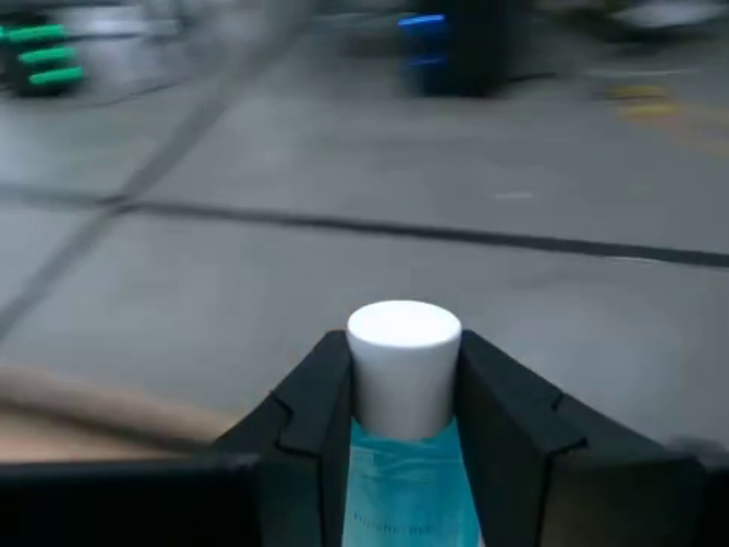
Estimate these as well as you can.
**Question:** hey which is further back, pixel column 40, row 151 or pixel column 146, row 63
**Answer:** That's pixel column 146, row 63.

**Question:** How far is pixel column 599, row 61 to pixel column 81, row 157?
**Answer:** Roughly 277 centimeters in a straight line.

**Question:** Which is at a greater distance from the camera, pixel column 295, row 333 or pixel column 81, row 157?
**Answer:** Pixel column 81, row 157 is further away.

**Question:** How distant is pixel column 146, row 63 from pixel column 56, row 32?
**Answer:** roughly 49 centimeters

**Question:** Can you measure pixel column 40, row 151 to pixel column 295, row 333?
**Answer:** Just about 193 centimeters.

